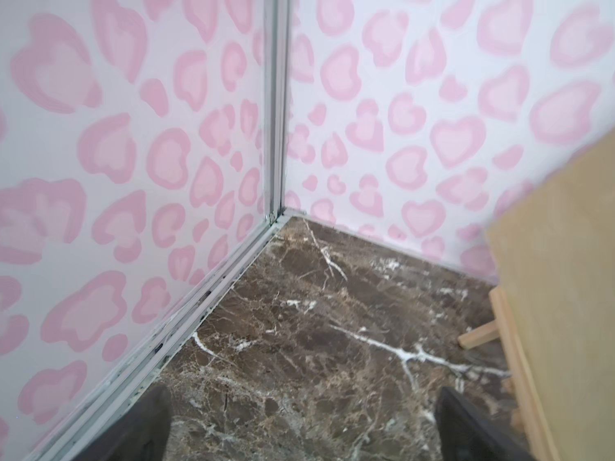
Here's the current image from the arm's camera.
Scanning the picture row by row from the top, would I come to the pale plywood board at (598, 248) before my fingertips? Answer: Yep.
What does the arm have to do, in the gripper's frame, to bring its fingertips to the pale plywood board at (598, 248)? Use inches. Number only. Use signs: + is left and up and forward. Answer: (-11.0, -1.2, 6.6)
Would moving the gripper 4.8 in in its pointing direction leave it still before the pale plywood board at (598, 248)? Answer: Yep.
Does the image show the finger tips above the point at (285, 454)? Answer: Yep.
